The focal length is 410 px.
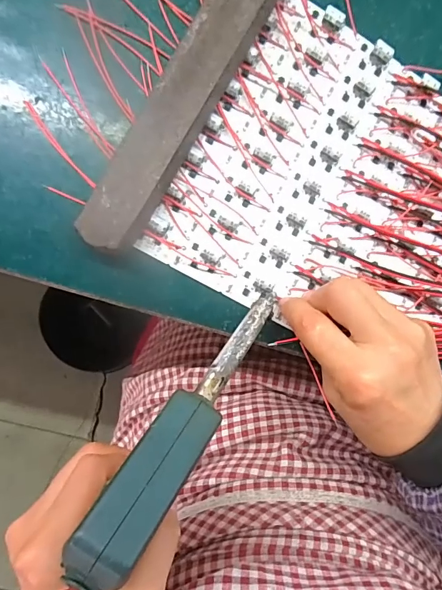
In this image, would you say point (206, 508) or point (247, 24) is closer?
point (247, 24)

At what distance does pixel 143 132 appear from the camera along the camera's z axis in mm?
265

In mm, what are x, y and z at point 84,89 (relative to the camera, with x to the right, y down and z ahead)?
(-85, -128, 278)

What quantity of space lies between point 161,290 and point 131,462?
5.28 inches

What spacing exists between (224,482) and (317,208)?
0.222 meters

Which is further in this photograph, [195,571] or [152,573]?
[195,571]

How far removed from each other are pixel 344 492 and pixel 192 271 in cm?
20.9

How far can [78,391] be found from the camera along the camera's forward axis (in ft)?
3.232

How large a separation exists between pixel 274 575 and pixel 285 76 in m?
0.319

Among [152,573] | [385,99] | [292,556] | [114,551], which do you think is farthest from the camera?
[385,99]

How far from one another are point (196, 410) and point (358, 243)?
0.580 ft

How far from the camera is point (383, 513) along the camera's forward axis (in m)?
0.298

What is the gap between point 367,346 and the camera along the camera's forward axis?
0.211 m

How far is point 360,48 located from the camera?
0.296 metres

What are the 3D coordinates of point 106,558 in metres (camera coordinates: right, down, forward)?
(-0.043, 0.100, 0.148)

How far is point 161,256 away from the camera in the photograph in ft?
0.919

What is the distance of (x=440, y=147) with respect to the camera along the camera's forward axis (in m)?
0.295

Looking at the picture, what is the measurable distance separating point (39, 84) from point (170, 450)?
9.49 inches

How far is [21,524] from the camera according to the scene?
0.198 metres

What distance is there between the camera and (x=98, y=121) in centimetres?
27.8

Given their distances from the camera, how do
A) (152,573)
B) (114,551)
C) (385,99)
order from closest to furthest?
(114,551)
(152,573)
(385,99)

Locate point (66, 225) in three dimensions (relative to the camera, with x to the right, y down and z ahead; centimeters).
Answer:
(-9.9, -4.4, 27.6)

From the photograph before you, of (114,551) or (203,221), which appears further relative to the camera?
(203,221)
